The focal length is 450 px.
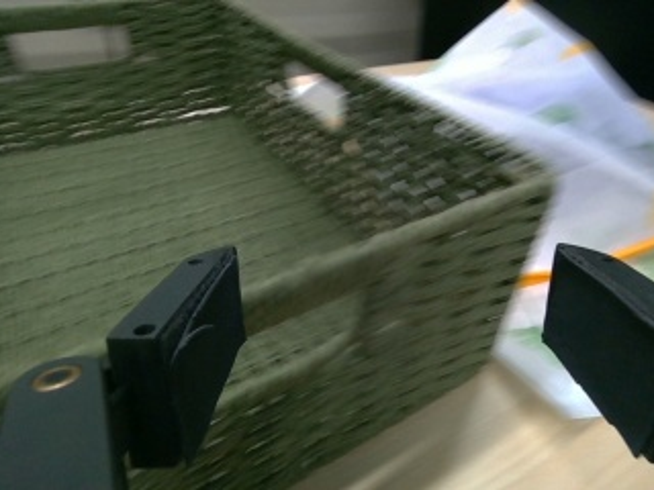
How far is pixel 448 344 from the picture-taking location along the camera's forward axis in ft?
0.64

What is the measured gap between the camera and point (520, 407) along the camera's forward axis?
0.729 feet

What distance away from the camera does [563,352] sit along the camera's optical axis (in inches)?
3.69

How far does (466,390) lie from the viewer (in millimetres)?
230

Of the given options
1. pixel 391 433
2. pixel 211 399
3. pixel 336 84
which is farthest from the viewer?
pixel 336 84

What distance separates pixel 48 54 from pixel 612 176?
1.38 meters

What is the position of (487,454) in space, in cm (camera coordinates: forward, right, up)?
(20.4, 7.6, -9.9)

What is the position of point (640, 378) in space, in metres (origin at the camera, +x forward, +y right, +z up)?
(0.071, 0.053, -0.023)

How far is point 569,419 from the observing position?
0.22 m

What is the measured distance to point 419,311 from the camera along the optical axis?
165 millimetres

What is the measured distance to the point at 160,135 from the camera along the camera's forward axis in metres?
0.42

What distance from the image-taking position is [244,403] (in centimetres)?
14.1

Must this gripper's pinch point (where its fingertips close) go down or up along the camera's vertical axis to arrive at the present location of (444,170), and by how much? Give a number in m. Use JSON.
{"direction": "up", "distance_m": 0.043}

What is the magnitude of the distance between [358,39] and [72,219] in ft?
5.33

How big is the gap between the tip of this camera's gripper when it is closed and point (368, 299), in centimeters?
3.2

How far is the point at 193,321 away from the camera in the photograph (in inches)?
2.82

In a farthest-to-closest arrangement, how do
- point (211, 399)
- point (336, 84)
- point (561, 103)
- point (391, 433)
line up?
point (561, 103) > point (336, 84) > point (391, 433) > point (211, 399)

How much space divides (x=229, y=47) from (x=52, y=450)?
0.42 meters

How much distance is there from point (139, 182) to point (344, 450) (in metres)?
0.27

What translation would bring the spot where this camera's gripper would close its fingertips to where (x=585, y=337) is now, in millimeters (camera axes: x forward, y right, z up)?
(-27, 36, -11)

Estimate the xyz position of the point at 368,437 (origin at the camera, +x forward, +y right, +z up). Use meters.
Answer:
(0.206, 0.020, -0.090)

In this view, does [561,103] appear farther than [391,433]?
Yes

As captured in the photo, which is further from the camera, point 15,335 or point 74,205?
point 74,205

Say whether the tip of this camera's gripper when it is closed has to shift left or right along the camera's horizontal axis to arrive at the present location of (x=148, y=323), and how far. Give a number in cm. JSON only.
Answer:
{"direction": "left", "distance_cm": 4.2}

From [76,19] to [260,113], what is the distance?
0.16m

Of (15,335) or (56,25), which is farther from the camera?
(56,25)

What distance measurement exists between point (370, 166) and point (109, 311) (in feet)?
0.57
